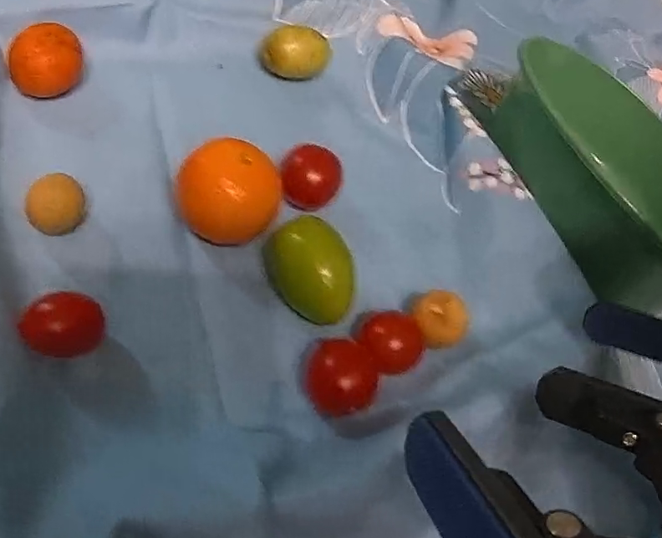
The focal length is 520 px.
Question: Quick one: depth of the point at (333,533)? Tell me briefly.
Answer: Around 14.7 cm.

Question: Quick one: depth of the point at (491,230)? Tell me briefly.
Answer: Around 27.1 cm.

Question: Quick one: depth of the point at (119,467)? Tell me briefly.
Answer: Around 15.1 cm.

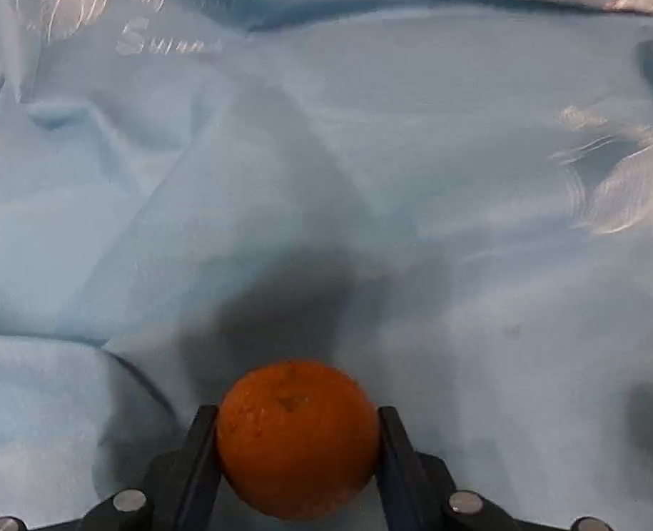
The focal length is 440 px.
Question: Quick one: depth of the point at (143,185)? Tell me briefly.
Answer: Around 19.4 cm.

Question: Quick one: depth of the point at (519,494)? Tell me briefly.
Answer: Around 12.4 cm.

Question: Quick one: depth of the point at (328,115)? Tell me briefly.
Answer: Around 23.0 cm.

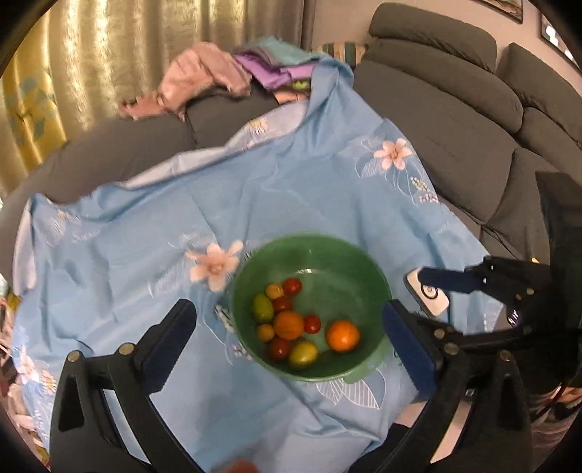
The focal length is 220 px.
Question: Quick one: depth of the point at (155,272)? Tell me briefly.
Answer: Around 33.9 cm.

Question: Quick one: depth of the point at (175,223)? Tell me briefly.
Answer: Around 43.0 cm.

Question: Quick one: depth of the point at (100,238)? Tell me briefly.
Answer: Around 39.0 cm.

